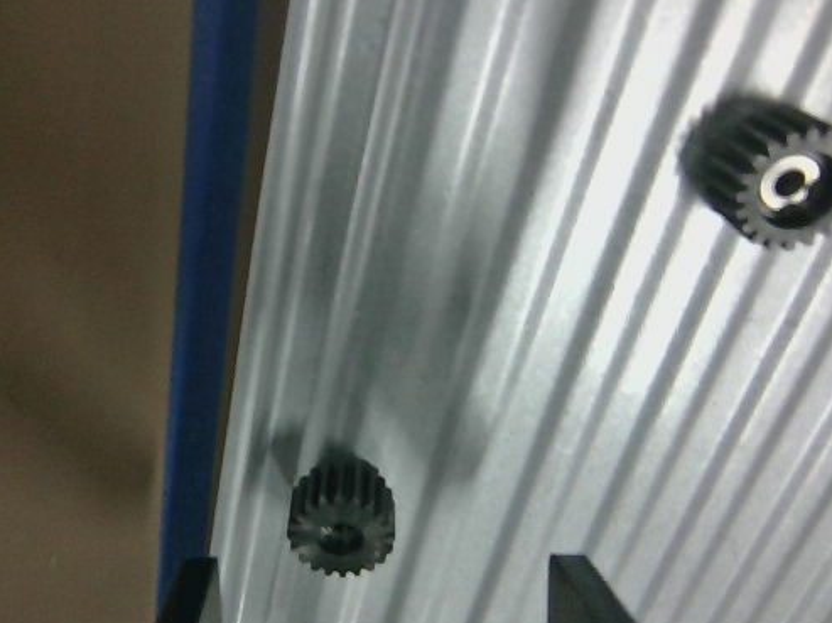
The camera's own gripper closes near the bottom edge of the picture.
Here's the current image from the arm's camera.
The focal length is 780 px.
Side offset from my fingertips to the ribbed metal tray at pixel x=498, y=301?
From here, 2.1 cm to the right.
